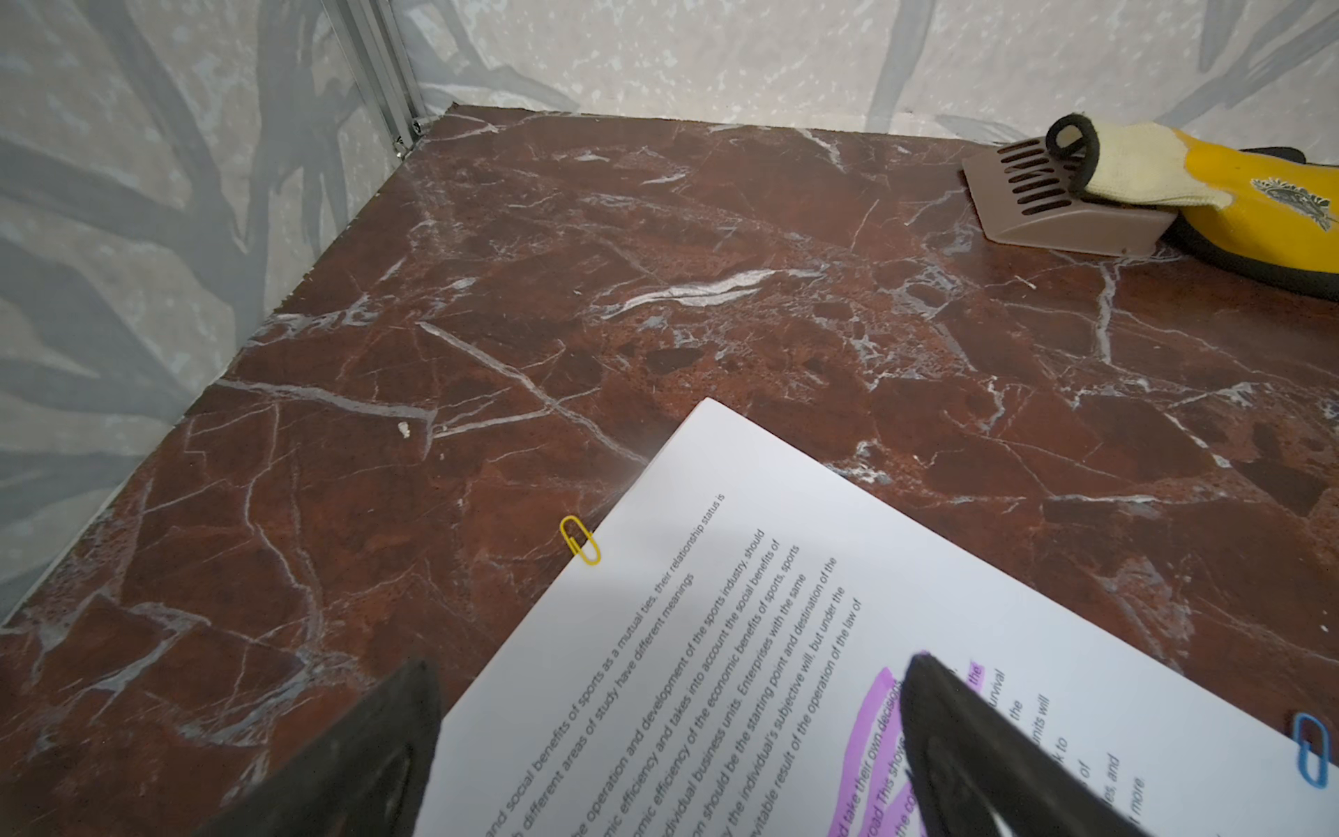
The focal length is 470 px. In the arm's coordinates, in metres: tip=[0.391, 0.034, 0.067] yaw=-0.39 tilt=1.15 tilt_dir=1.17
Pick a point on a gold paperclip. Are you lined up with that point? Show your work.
Gold paperclip: at (579, 550)
Where the gripper would land if lowered vertically: (665, 726)
Error right in the picture ≈ -0.030 m
Error up in the picture ≈ 0.050 m
Picture right, in the arm's axes = (cos(yaw), sin(yaw)) = (cos(-0.39), sin(-0.39)) = (0.925, -0.380)
Picture up, in the arm's axes = (-sin(yaw), cos(yaw)) = (0.380, 0.925)
Move = error right * picture right + error up * picture up = -0.030 * (0.925, -0.380) + 0.050 * (0.380, 0.925) = (-0.009, 0.058) m
Goal = tip + move = (0.391, 0.034) + (-0.009, 0.058) = (0.382, 0.092) m
Distance to move = sqrt((-0.009)^2 + 0.058^2) = 0.059 m
Lined up (within 0.02 m)? 0.059 >= 0.02, so no
